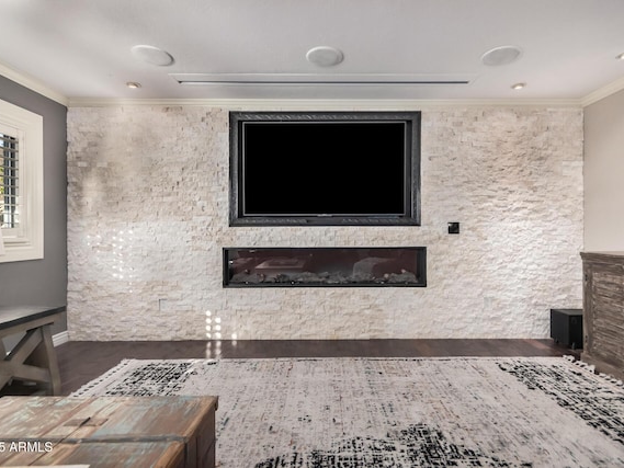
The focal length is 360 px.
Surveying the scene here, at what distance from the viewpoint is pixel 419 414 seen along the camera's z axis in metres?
2.21

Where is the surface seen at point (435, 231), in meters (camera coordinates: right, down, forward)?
(1.38, -0.02, 3.93)

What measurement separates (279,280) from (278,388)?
1.54 metres

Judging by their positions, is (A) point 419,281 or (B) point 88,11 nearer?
(B) point 88,11

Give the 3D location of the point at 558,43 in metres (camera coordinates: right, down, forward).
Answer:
(1.88, -1.45, 2.67)

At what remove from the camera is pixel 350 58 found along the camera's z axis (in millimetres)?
2974

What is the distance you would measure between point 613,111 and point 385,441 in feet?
12.4

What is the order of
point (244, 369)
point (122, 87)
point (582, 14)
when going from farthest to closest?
1. point (122, 87)
2. point (244, 369)
3. point (582, 14)

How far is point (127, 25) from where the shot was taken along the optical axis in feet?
8.38

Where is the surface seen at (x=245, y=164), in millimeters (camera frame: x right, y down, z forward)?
(-741, -770, 4040)

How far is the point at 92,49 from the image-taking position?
114 inches

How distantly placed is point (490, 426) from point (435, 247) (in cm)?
214

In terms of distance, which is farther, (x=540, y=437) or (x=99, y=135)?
(x=99, y=135)

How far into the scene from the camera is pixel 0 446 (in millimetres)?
1095

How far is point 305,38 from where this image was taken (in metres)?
2.68

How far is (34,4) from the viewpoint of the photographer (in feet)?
7.65

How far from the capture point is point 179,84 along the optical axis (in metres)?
3.57

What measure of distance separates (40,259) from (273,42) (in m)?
3.06

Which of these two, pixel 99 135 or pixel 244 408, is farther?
pixel 99 135

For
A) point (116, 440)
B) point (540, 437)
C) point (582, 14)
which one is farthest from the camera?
point (582, 14)

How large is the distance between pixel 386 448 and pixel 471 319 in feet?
8.07

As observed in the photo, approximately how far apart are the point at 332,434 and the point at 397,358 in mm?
1405

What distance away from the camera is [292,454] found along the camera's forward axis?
6.04 ft
